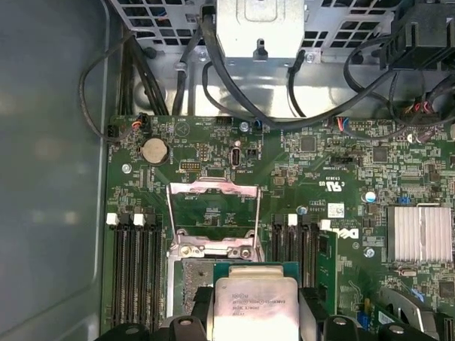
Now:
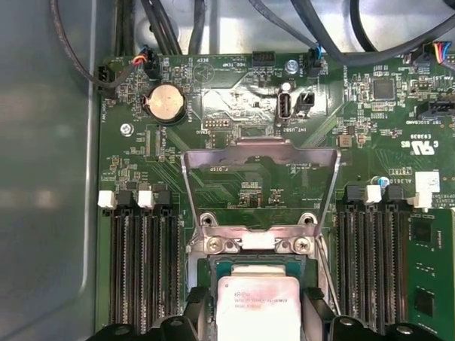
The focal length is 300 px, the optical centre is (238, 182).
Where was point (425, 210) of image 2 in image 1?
[325, 231]
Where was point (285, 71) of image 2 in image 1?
[239, 129]
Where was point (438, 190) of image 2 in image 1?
[343, 216]
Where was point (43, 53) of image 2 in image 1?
[74, 126]
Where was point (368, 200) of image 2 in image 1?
[289, 223]
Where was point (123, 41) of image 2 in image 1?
[124, 100]
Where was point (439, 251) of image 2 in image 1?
[330, 259]
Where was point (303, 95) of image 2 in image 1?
[249, 150]
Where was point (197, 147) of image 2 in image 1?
[175, 182]
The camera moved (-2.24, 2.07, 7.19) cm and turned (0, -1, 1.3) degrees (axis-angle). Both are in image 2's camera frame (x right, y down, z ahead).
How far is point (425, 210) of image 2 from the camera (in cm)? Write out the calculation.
In image 1: (325, 231)
Lens distortion: small
Corrected for the turn = (325, 231) rotated by (0, 1, -1.3) degrees = (332, 229)
Shift in x = 332 - 425 = -93 px
Pixels from centre = 332 - 238 = 94 px
Depth = (focal length * move right - pixels from centre * move ahead) / shift = (300 * (-2.24) - 94 * 7.19) / (-93) = (-672 - 675.86) / (-93) = -1347.86 / (-93) = 14.5 cm
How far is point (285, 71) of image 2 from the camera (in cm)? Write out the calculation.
In image 1: (239, 129)
Lens distortion: small
Corrected for the turn = (239, 129) rotated by (0, 1, -1.3) degrees = (243, 129)
Shift in y = 129 - 71 = 58 px
Pixels from centre = 129 - 182 = -53 px
Depth = (focal length * move down - pixels from centre * move ahead) / shift = (300 * 2.07 - (-53) * 7.19) / 58 = (621 - (-381.07)) / 58 = 1002.07 / 58 = 17.3 cm
